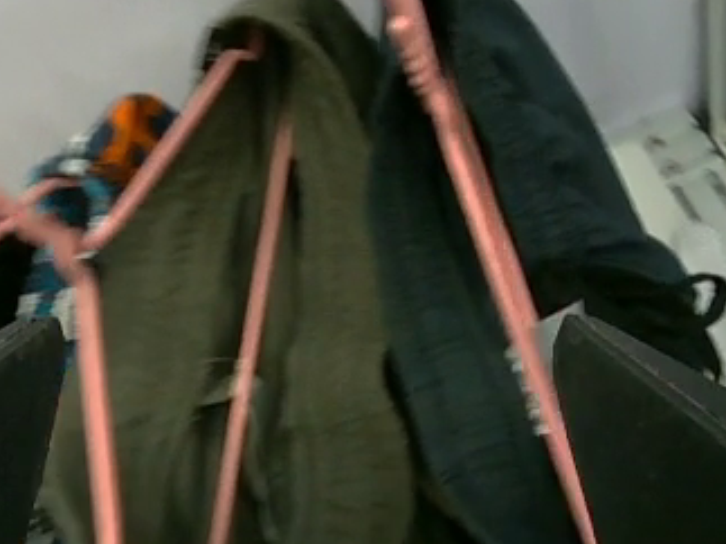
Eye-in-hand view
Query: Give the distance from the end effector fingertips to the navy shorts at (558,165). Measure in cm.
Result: 24.4 cm.
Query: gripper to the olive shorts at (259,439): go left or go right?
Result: Left.
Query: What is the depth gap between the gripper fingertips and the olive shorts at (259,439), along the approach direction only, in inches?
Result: 3.2 in.
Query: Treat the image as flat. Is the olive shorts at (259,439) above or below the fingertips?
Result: Below.
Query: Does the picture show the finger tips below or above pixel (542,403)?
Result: Above.
